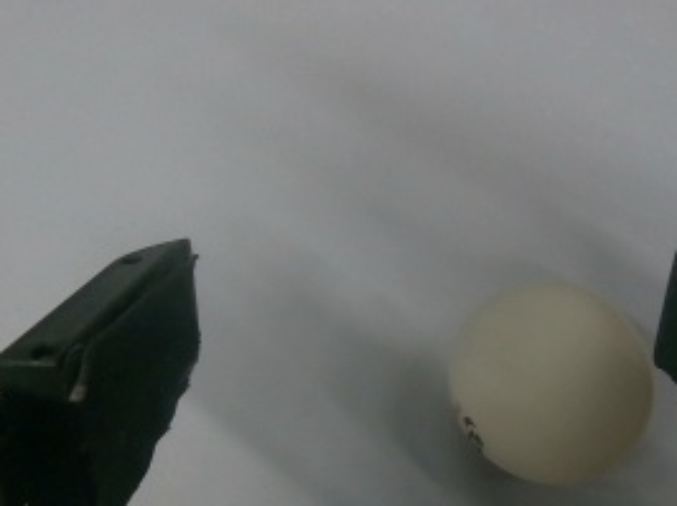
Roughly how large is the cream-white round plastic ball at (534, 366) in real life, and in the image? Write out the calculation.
Actual size ~ 3.6 cm
Edges: (479, 311), (621, 453)
Apparent size = sqrt((621 - 479)**2 + (453 - 311)**2) = 201 px
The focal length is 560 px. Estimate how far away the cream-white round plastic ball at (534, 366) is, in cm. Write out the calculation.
Depth = focal length * actual size / apparent size = 560 * 3.6 / 201 = 10.0 cm
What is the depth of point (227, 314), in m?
0.150
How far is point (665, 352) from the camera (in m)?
0.094
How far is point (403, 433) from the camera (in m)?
0.137
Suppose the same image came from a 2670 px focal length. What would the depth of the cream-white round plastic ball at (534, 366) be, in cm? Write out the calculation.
Depth = focal length * actual size / apparent size = 2670 * 3.6 / 201 = 47.8 cm
